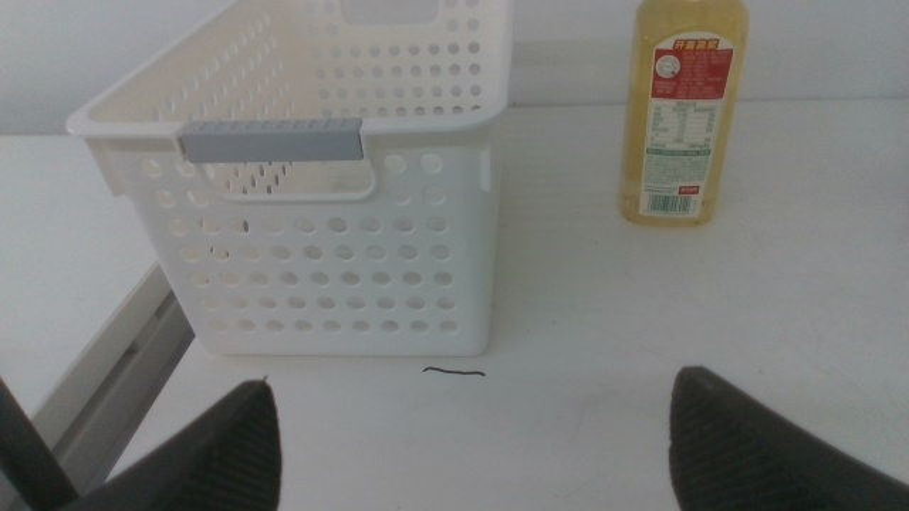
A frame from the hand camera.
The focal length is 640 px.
- Vertical TCP aim correction toward the juice bottle (wrist cam): up
- distance camera to the dustbin (inches): 11
- L/R of the dustbin w.r.t. gripper: left
- the juice bottle lateral offset from jaws (inches; use signs: + is right): +5
- forward gripper travel left to the juice bottle (inches): 11
